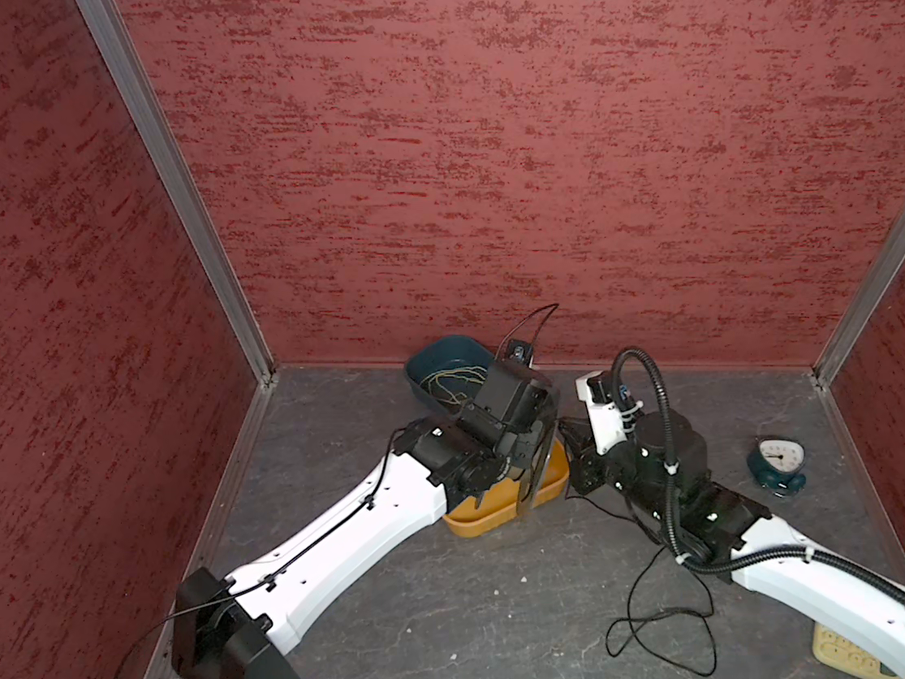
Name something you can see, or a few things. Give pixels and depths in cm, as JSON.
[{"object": "teal kitchen scale", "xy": [777, 463], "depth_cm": 103.8}]
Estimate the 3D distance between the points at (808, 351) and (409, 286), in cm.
83.6
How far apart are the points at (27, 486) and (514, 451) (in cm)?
56.0
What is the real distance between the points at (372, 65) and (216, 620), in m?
0.737
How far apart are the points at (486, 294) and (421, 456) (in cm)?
65.7
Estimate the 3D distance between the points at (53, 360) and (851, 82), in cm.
111.8
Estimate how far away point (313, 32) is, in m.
0.787
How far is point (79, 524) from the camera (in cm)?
75.4
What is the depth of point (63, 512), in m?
0.730
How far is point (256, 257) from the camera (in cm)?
107.5
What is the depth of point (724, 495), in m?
0.611
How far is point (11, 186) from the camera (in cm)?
65.3
